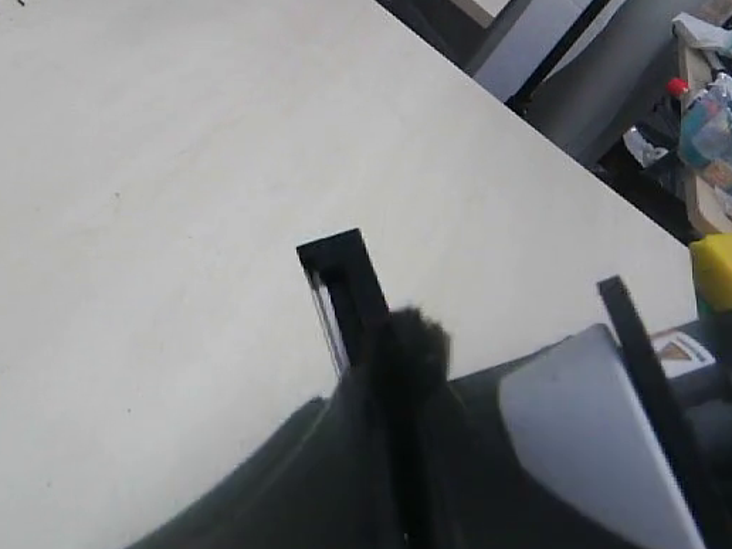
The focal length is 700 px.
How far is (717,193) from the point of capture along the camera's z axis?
129.2cm

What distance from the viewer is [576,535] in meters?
0.07

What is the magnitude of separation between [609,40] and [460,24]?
922 millimetres

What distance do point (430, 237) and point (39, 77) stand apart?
322 mm

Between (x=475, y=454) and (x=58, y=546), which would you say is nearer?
(x=475, y=454)

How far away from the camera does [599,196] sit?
85.7 centimetres

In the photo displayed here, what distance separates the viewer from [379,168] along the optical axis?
0.64m

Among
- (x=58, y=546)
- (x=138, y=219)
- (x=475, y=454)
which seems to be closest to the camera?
(x=475, y=454)

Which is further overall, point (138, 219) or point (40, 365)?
point (138, 219)

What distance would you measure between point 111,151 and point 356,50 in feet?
1.20

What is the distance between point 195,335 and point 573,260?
1.449 feet

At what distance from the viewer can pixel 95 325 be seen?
0.39 meters

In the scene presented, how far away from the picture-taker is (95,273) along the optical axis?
410mm

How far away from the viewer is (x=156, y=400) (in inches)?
14.93

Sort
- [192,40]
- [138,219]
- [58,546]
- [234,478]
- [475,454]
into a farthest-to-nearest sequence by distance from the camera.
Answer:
1. [192,40]
2. [138,219]
3. [234,478]
4. [58,546]
5. [475,454]

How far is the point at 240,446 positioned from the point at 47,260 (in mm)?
149

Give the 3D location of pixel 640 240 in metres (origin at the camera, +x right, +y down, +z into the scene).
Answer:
(0.333, -0.041, 0.840)

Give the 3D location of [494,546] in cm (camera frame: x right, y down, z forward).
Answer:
(1.2, 2.5, 6.6)

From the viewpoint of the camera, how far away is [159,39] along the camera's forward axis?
0.58 m

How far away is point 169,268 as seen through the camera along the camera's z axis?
1.440 ft

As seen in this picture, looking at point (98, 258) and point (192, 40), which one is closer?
point (98, 258)

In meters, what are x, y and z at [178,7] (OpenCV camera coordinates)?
(-0.167, -0.238, 0.629)

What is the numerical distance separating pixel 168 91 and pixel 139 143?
0.241 ft
